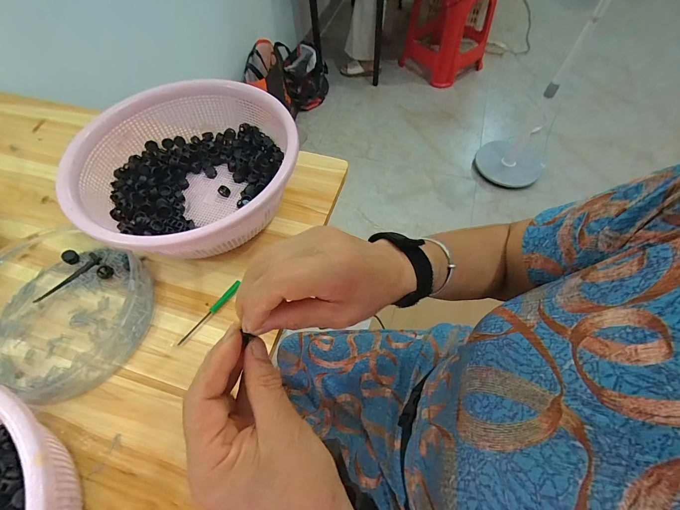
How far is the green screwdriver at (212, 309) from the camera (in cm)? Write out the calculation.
Edge pixels: (240, 281), (177, 345)
True size across the view ≈ 11.0 cm
Size in the image = √((240 − 177)² + (345 − 281)²) = 90 px
Focal length ≈ 320 px
Depth = focal length × true size / size in the image = 320 × 11.0 / 90 = 39.1 cm
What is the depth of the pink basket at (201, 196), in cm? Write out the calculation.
Edge pixels: (57, 167), (295, 165)
True size across the view ≈ 32.9 cm
Size in the image = √((295 − 57)² + (167 − 165)²) = 238 px
Depth = focal length × true size / size in the image = 320 × 32.9 / 238 = 44.2 cm
